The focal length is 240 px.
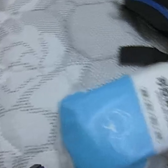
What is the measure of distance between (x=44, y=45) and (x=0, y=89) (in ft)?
0.183

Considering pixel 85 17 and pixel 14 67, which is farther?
pixel 85 17

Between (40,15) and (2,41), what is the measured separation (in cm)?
4.6

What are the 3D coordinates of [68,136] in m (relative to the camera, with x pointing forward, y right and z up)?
(0.143, -0.010, -0.032)

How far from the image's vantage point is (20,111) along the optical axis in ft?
0.598

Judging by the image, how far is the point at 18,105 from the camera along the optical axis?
18.5 centimetres

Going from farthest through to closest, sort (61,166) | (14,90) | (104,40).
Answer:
(104,40), (14,90), (61,166)

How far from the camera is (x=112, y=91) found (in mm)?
147

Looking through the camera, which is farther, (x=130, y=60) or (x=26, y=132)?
(x=130, y=60)

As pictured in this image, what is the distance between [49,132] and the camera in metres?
0.175

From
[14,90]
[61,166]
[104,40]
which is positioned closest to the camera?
[61,166]

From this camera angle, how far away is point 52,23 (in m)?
0.227

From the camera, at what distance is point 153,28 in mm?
216

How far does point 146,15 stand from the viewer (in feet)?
0.696

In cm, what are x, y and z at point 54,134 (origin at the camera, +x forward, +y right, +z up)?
(17.4, -2.2, -3.7)

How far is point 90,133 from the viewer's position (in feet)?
0.449

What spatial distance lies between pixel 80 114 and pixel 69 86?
0.055 m

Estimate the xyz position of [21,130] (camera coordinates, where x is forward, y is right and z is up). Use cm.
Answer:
(17.6, -4.8, -3.4)

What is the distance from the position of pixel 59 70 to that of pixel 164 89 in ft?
0.298

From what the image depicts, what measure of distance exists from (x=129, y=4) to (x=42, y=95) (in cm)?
12.0

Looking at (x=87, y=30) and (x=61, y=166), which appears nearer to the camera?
(x=61, y=166)

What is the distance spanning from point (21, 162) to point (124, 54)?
121 mm

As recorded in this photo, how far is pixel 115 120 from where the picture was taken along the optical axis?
0.453ft
